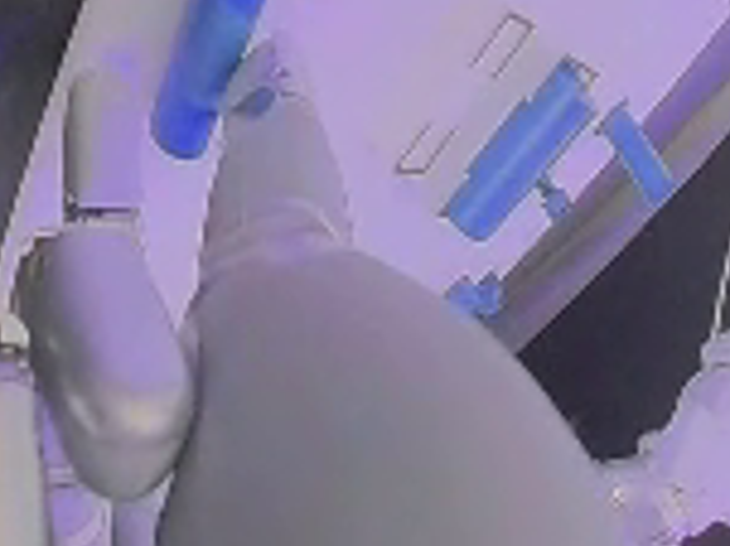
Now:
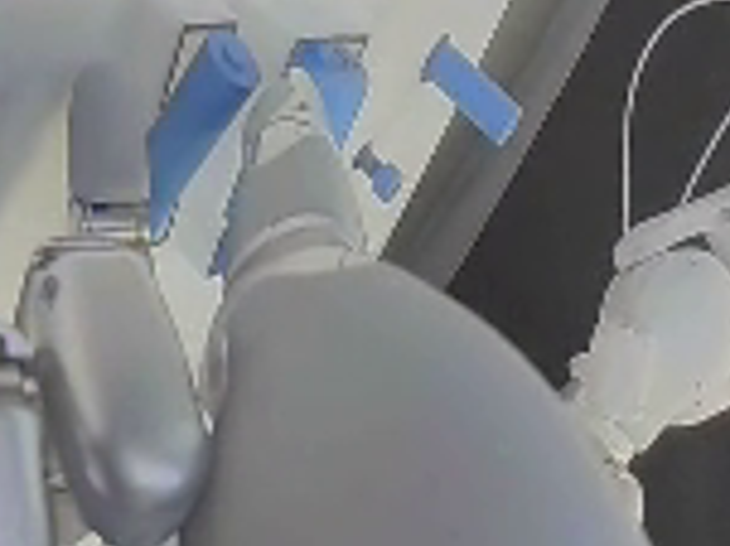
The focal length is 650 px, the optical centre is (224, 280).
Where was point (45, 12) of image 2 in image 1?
out of view
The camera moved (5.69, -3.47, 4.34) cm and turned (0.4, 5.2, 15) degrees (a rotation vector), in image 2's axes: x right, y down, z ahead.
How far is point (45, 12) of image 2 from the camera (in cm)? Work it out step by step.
Same point in image 1: out of view, so can't triangulate
Depth: about 11.9 cm
